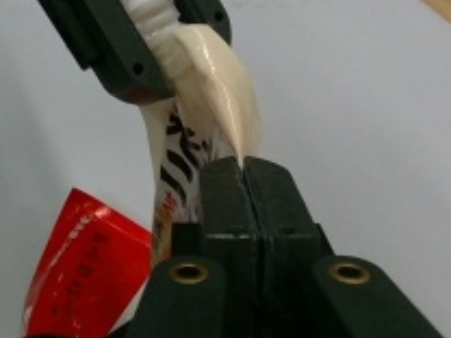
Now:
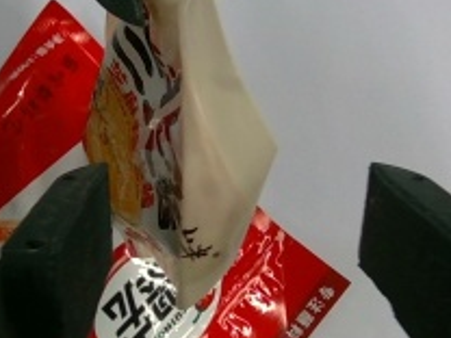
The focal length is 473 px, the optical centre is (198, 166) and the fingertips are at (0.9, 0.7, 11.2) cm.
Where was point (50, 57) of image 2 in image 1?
[82, 237]
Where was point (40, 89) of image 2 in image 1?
[79, 268]
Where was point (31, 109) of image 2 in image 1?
[75, 288]
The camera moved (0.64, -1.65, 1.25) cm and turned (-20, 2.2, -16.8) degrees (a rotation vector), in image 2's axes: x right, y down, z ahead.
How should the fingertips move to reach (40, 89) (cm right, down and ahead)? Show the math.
Match in image 1: (79, 268)
Lens distortion: small
Without the rotation = (79, 268) rotated by (20, -2.2, 16.8) degrees = (59, 61)
Disparity in y = 61 - 89 = -28 px
Pixels from centre = 61 - 166 = -105 px
Depth = (focal length * move down - pixels from centre * move ahead) / disparity = (473 * (-1.65) - (-105) * 1.25) / (-28) = (-780.45 - (-131.25)) / (-28) = -649.2 / (-28) = 23.2 cm
Right of the camera = (x - centre x) * depth / focal length = (40 - 198) * 23.2 / 473 = -7.7 cm
Down from the camera = (y - centre y) * depth / focal length = (89 - 166) * 23.2 / 473 = -3.8 cm
From the fingertips = (right, down, depth) - fingertips = (-7.7, -3.8, 23.2) - (0.9, 0.7, 11.2) = (-8.6, -4.5, 12.0) cm
Between the fingers? no
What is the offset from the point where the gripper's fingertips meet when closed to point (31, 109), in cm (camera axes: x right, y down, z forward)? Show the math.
Match in image 1: (75, 288)
Lens distortion: small
Without the rotation = (75, 288) rotated by (20, -2.2, 16.8) degrees = (52, 80)
Disparity in y = 80 - 109 = -29 px
Pixels from centre = 80 - 166 = -86 px
Depth = (focal length * move down - pixels from centre * move ahead) / disparity = (473 * (-1.65) - (-86) * 1.25) / (-29) = (-780.45 - (-107.5)) / (-29) = -672.95 / (-29) = 23.2 cm
Right of the camera = (x - centre x) * depth / focal length = (31 - 198) * 23.2 / 473 = -8.2 cm
Down from the camera = (y - centre y) * depth / focal length = (109 - 166) * 23.2 / 473 = -2.8 cm
From the fingertips = (right, down, depth) - fingertips = (-8.2, -2.8, 23.2) - (0.9, 0.7, 11.2) = (-9.1, -3.5, 12.0) cm
Between the fingers? no
